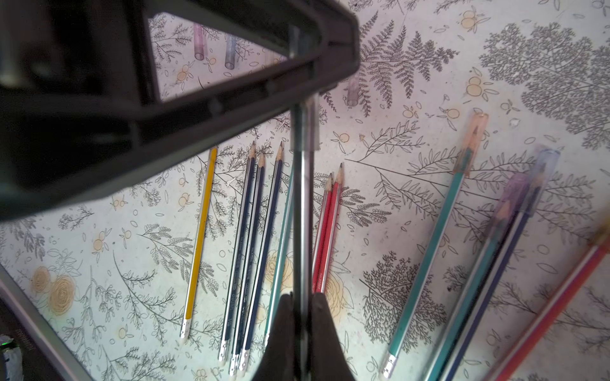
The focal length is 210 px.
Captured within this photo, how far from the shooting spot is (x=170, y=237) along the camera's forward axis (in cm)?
21.9

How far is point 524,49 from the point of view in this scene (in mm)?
173

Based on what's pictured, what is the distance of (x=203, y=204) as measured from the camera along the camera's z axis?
20.9 centimetres

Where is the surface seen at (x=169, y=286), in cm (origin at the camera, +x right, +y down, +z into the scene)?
(-12.9, 9.1, 20.9)

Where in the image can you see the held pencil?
[302,214]

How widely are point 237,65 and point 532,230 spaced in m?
0.29

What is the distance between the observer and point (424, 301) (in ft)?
0.52

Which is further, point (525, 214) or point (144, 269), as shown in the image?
point (144, 269)

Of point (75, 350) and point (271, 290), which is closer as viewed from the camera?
point (271, 290)

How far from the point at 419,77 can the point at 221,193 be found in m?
0.21

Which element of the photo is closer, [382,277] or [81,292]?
[382,277]

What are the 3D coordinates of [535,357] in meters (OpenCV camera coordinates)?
(0.151, 0.102, 0.137)

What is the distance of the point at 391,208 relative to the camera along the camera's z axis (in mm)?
174

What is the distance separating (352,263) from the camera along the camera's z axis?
0.568 ft

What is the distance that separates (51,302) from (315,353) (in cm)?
34.5

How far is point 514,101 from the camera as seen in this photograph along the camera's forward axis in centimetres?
16.7

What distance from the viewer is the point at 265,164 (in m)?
0.21

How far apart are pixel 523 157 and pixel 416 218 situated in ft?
0.29
